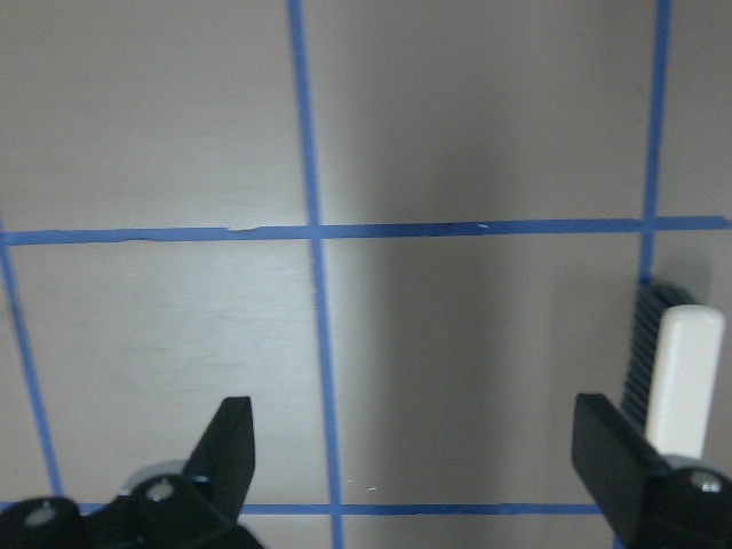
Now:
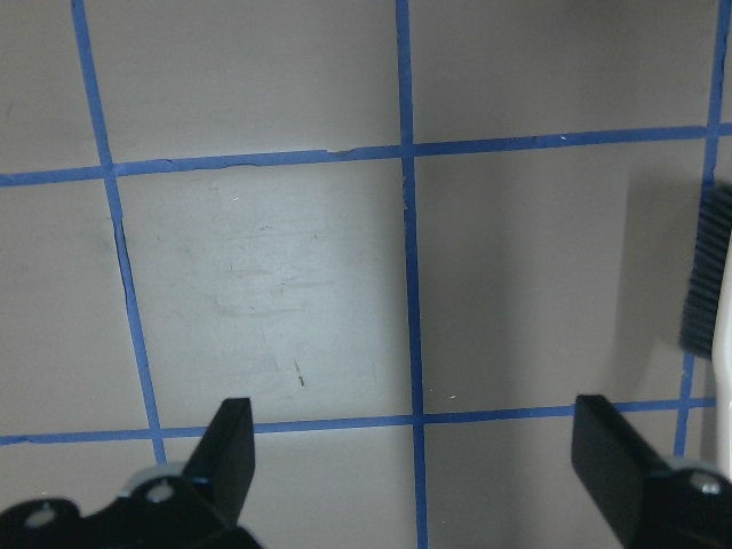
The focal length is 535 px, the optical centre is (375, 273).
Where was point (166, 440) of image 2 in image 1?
hidden
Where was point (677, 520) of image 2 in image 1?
on the gripper
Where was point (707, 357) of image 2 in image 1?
hidden
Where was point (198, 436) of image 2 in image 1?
hidden
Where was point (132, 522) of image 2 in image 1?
on the gripper
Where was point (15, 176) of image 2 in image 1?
out of view
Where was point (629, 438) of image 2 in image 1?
on the gripper
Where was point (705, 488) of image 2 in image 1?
on the gripper
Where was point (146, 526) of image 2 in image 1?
on the gripper
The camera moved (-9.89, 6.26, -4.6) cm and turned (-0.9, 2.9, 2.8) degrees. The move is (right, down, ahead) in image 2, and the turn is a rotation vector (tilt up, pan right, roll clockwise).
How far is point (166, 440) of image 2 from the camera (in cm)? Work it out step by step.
Same point in image 1: hidden, so can't triangulate
Depth ≈ 48.9 cm
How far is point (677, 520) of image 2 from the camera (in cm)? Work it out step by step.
Same point in image 1: it moves with the camera, so can't triangulate
Depth ≈ 9.5 cm
